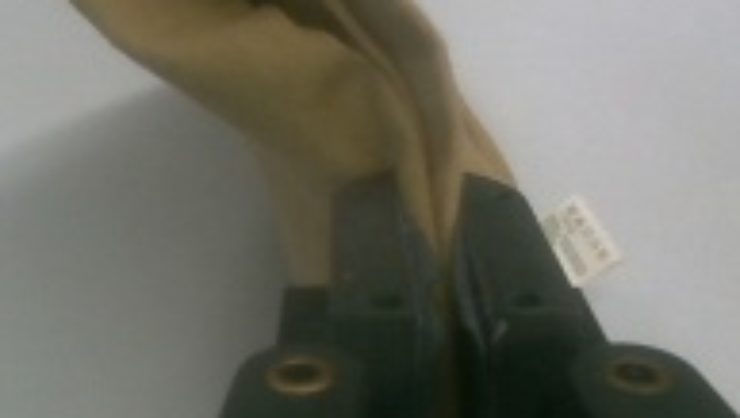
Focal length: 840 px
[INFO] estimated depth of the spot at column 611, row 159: 298 mm
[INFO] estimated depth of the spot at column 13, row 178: 200 mm
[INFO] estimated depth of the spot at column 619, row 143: 304 mm
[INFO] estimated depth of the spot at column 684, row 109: 333 mm
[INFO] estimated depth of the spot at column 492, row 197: 110 mm
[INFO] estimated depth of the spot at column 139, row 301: 196 mm
